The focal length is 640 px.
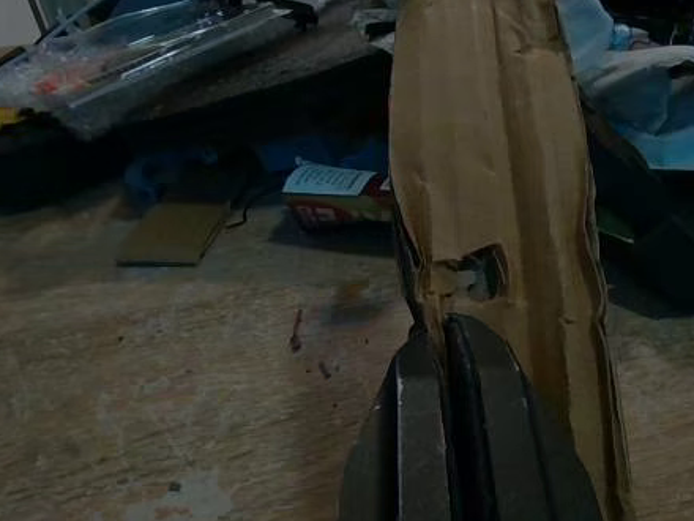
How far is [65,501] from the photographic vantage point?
0.631 ft

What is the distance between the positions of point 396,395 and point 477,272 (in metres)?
0.05

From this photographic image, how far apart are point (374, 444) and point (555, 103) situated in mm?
92

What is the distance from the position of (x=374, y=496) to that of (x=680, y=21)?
255 mm

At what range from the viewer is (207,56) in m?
0.33

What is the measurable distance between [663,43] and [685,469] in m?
0.17

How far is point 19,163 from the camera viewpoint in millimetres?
356

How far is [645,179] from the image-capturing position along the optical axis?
0.752 ft

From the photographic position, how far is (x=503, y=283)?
0.13m

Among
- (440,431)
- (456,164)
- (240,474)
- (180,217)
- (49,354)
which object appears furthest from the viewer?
(180,217)

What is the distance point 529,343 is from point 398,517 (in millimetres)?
61

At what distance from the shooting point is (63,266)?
12.14 inches

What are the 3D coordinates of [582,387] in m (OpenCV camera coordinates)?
(0.044, 0.023, 0.117)

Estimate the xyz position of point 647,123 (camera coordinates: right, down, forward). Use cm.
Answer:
(12.0, -5.5, 24.9)

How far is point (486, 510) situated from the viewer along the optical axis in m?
0.07

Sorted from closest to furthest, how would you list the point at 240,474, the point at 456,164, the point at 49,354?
the point at 456,164
the point at 240,474
the point at 49,354

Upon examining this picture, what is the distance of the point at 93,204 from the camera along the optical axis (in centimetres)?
36.2

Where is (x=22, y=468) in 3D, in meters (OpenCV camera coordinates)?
(-0.099, 0.064, 0.206)

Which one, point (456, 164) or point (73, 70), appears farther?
point (73, 70)

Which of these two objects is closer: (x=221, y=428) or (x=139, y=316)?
(x=221, y=428)

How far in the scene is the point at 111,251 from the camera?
314mm

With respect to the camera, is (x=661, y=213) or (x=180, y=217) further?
(x=180, y=217)

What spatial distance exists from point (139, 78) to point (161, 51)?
21 millimetres
